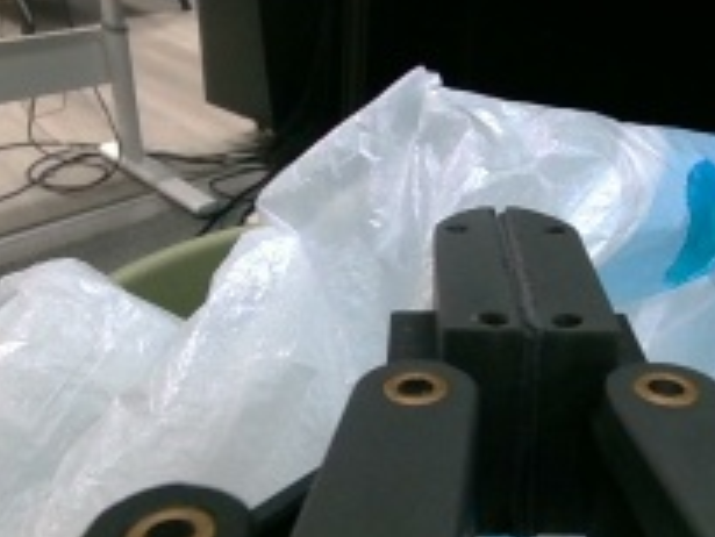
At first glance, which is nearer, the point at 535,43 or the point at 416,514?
the point at 416,514

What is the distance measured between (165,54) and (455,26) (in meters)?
1.68

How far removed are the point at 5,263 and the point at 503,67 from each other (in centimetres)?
115.1

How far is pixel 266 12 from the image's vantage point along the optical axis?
5.807ft

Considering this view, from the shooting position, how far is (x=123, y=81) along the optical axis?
2.01m

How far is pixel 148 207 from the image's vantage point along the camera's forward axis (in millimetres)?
1984

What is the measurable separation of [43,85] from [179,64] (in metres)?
1.04

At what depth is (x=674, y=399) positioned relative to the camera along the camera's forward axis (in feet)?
0.24

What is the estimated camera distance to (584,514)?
8.6 centimetres

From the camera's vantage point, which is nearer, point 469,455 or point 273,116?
point 469,455

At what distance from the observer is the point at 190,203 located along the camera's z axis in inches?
77.64

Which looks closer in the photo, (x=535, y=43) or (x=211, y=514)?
(x=211, y=514)

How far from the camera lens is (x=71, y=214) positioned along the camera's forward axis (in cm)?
193.9

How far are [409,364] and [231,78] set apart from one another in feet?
6.89

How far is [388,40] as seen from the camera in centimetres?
161.8

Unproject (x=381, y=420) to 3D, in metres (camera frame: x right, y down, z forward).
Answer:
(0.002, 0.014, 0.072)

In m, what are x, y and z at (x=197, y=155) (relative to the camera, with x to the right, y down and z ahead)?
(-0.447, -0.321, 2.241)
